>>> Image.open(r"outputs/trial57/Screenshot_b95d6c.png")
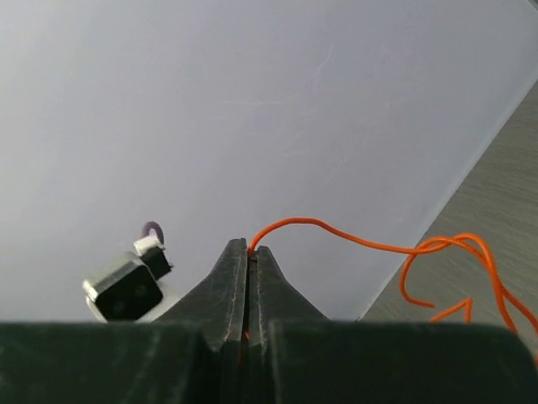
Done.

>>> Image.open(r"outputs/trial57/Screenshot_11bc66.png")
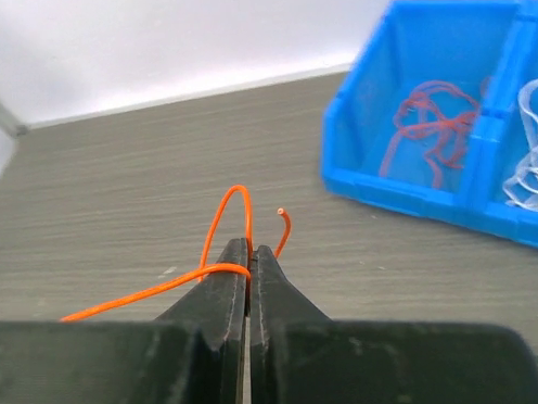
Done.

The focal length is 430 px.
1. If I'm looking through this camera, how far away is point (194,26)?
651 mm
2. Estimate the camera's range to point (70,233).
615 mm
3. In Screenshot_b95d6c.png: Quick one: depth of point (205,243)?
726 mm
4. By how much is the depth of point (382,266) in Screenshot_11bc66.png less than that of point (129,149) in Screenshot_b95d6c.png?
228 mm
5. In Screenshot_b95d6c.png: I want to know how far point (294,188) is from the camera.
731 mm
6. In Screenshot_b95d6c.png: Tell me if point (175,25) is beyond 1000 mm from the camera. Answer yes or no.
no
